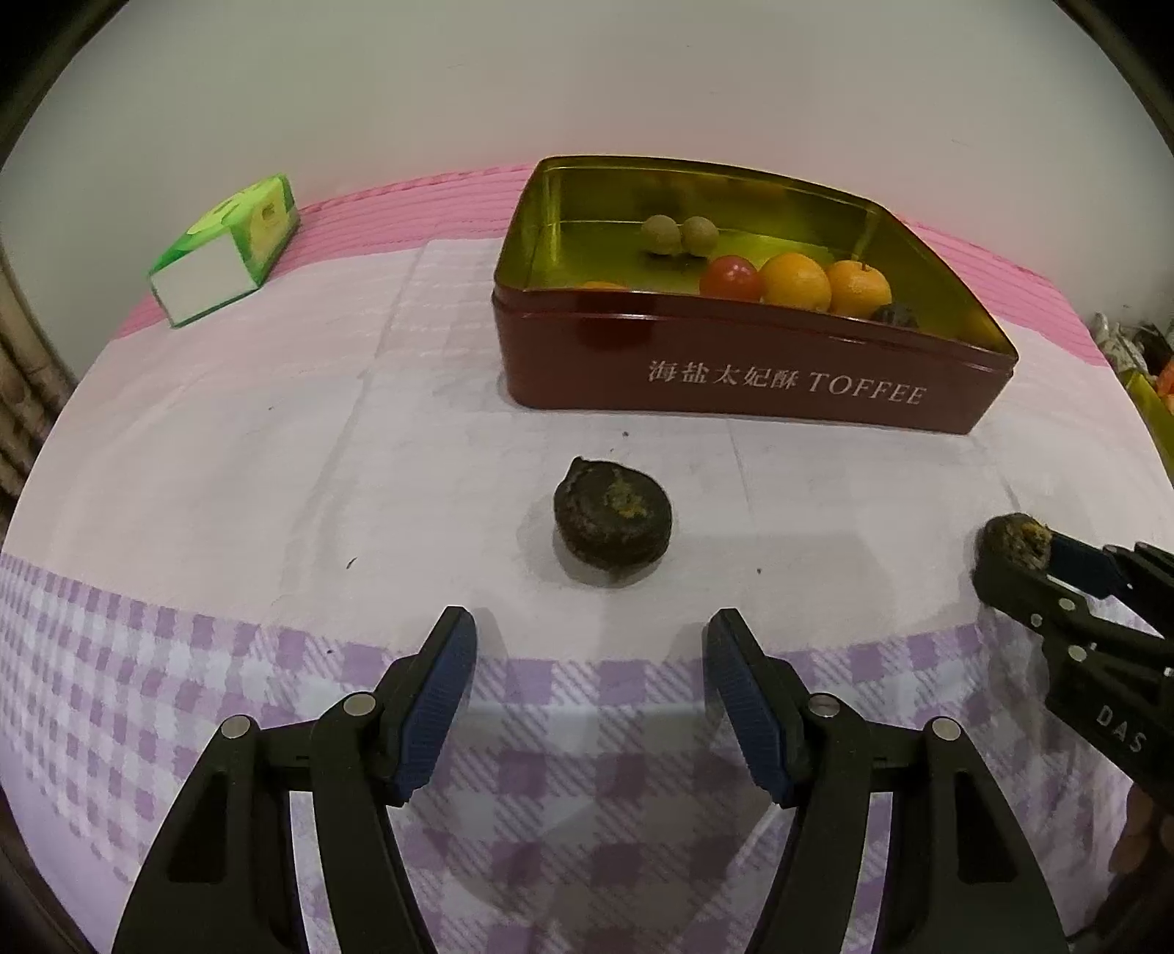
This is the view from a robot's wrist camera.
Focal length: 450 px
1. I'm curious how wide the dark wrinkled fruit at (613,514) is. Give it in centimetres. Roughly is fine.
My estimate is 3 cm.
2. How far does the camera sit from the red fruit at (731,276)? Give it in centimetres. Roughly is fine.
Roughly 18 cm from the viewpoint.
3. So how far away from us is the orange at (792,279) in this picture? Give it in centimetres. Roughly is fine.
Looks like 18 cm.
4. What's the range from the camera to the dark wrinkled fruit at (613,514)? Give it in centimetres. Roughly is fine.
Maybe 12 cm.
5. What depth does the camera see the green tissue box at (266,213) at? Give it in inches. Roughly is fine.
It's 9 in away.
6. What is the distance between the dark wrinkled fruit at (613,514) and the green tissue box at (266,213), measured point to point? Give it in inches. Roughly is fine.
About 15 in.
